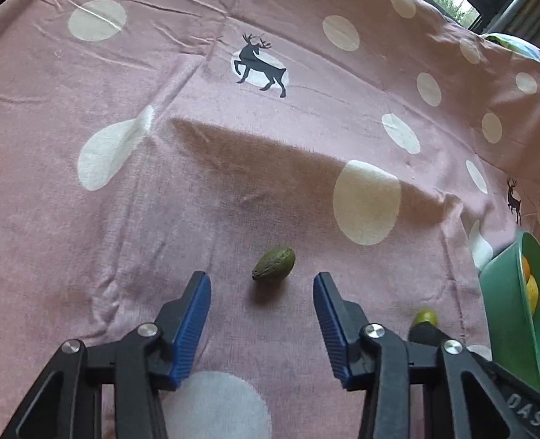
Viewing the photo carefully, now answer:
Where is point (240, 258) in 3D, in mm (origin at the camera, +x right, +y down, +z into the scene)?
(-17, 22, 155)

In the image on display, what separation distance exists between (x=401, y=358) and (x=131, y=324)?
0.342 ft

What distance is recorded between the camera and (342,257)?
0.184 metres

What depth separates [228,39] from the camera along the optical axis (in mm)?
256

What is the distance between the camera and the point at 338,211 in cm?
18.9

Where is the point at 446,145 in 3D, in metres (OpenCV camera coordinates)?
(0.287, -0.117, 0.359)

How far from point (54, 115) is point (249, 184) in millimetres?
166

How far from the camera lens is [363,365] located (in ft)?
0.232

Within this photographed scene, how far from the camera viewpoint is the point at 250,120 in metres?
0.191

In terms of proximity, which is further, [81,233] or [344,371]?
[81,233]

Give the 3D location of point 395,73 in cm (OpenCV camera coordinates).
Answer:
(20.8, -24.0, 36.6)

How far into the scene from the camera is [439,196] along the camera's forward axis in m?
0.220

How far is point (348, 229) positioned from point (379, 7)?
42.6 cm

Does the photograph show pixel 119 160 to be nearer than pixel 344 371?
No

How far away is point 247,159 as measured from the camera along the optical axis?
0.169 metres

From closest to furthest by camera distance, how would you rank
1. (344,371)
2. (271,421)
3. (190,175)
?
(344,371), (271,421), (190,175)

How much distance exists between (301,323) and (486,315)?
184mm

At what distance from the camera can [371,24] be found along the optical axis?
0.343 meters

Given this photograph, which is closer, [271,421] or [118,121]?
[271,421]

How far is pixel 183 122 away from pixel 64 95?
0.123 m

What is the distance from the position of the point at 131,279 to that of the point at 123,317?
1.8 centimetres

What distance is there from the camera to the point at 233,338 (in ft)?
0.437

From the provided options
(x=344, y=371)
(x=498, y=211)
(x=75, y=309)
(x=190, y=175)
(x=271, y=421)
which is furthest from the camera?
(x=498, y=211)
